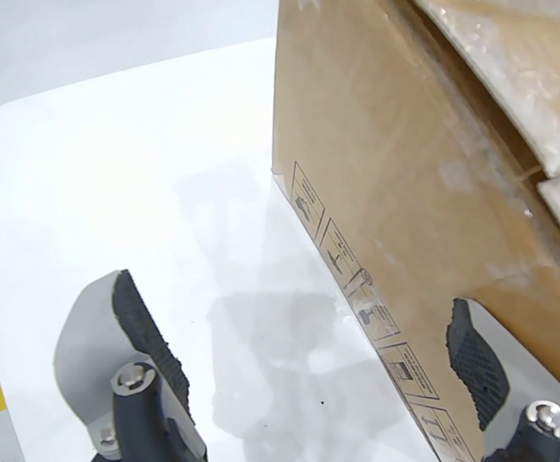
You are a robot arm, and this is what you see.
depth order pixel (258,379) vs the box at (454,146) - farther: pixel (258,379)
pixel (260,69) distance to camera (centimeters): 29.0
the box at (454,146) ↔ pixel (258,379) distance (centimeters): 16.7
